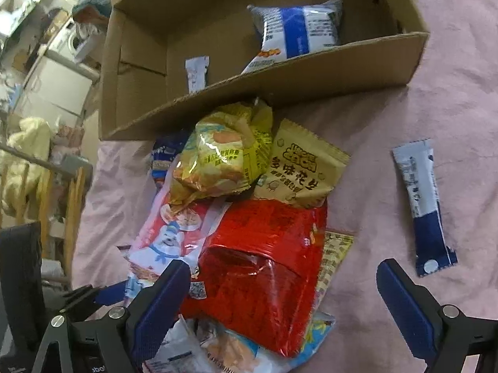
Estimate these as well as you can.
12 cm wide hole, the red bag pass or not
Yes.
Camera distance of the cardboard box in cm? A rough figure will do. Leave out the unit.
23
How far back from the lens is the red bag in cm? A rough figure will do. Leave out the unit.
12
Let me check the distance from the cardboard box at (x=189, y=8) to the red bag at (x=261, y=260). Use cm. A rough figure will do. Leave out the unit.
32
